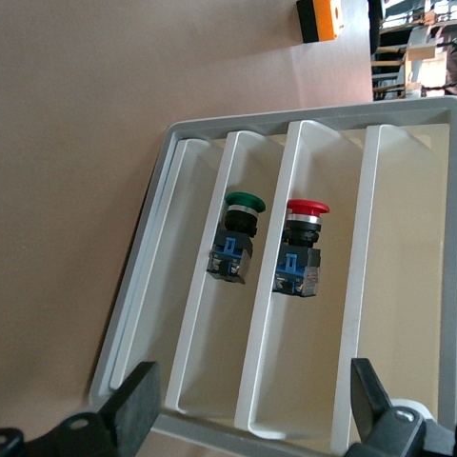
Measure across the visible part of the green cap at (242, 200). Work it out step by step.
Real size ≈ 3.6 cm
Endpoints: (226, 196), (265, 206)
Apparent size = √((265 - 226)² + (206 - 196)²) = 40 px
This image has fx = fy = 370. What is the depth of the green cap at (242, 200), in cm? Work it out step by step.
Depth = focal length × real size / apparent size = 370 × 3.6 / 40 = 33.3 cm
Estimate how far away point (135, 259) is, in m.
0.35
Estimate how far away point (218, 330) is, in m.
0.33
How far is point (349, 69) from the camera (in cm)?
107.0
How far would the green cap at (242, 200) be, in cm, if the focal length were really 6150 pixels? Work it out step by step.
Depth = focal length × real size / apparent size = 6150 × 3.6 / 40 = 553.5 cm
